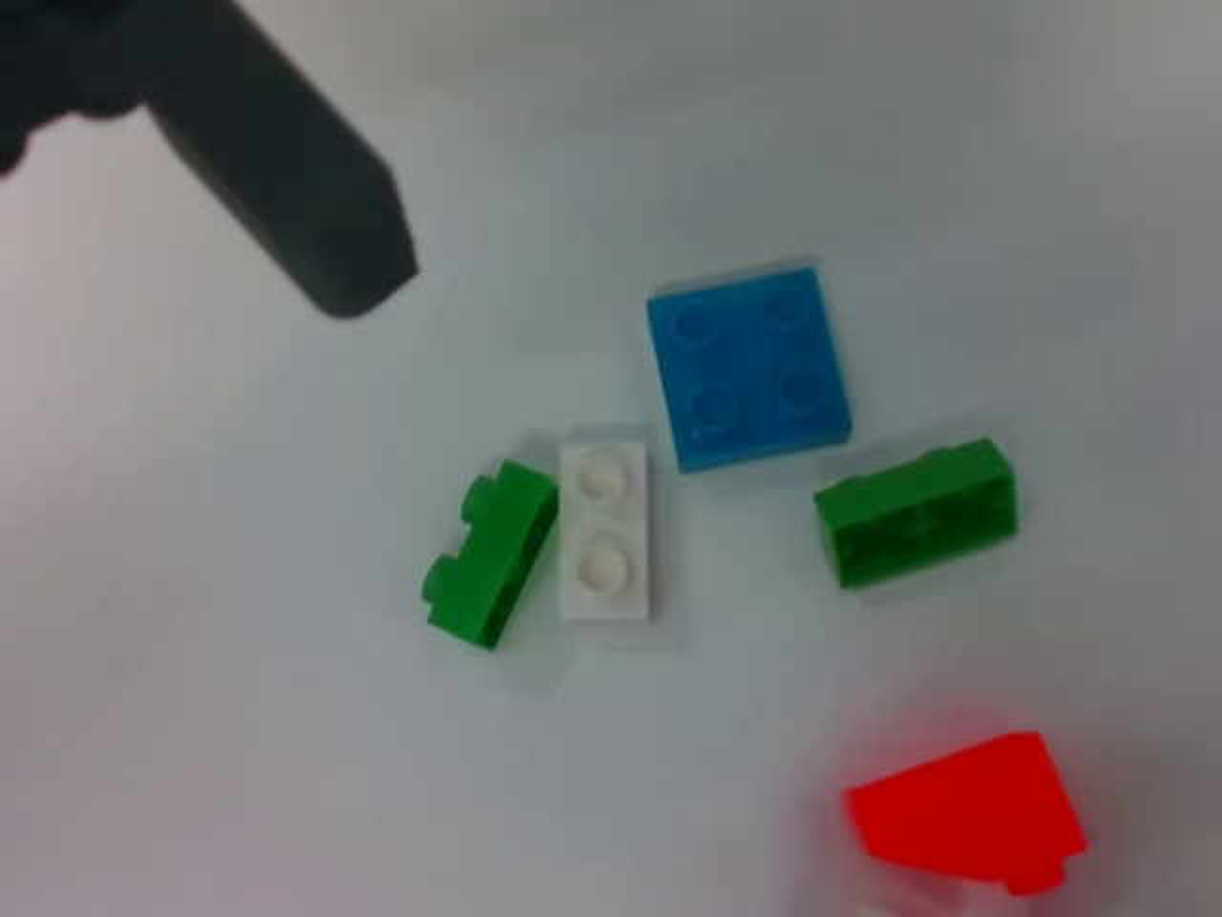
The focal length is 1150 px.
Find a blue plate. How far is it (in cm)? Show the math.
Pixel: (749, 365)
Edge pixels: (731, 275), (767, 455)
Size in the image = √((767 - 731)² + (455 - 275)²) = 184 px
Actual size ≈ 3.4 cm
Distance = focal length × actual size / size in the image = 1150 × 3.4 / 184 = 21.2 cm
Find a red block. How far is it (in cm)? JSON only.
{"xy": [967, 810], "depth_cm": 18.1}
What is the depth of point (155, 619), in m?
0.212
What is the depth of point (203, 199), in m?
0.234
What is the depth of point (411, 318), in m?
0.223
